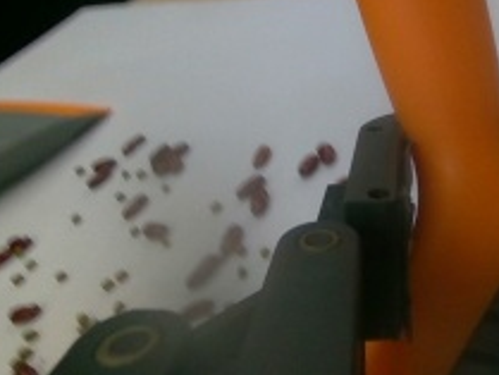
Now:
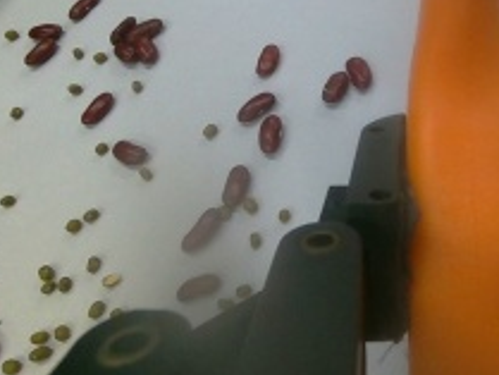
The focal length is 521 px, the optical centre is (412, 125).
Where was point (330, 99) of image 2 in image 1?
[304, 173]
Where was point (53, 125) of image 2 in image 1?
[102, 223]
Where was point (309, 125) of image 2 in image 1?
[288, 192]
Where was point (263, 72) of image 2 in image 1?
[257, 165]
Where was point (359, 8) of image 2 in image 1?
[330, 114]
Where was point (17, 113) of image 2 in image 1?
[77, 219]
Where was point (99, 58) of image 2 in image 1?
[140, 175]
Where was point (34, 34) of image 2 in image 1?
[96, 167]
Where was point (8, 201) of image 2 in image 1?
[61, 277]
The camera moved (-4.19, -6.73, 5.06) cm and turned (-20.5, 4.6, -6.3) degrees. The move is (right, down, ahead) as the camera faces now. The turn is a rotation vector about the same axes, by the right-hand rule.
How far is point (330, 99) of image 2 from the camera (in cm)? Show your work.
In image 1: (304, 173)
Lens distortion: small
Corrected for the turn = (304, 173) rotated by (20.5, -4.6, 6.3) degrees = (260, -33)
Parallax in y = -33 - 99 = -132 px
Pixels from centre = -33 - 125 = -158 px
Depth = (focal length · move down - pixels from centre · move ahead) / parallax = (521 · (-6.73) - (-158) · 5.06) / (-132) = (-3506.33 - (-799.48)) / (-132) = -2706.85 / (-132) = 20.5 cm
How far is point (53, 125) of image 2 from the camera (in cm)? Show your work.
In image 1: (102, 223)
Lens distortion: small
Corrected for the turn = (102, 223) rotated by (20.5, -4.6, 6.3) degrees = (40, -5)
Parallax in y = -5 - 125 = -130 px
Pixels from centre = -5 - 125 = -130 px
Depth = (focal length · move down - pixels from centre · move ahead) / parallax = (521 · (-6.73) - (-130) · 5.06) / (-130) = (-3506.33 - (-657.8)) / (-130) = -2848.53 / (-130) = 21.9 cm
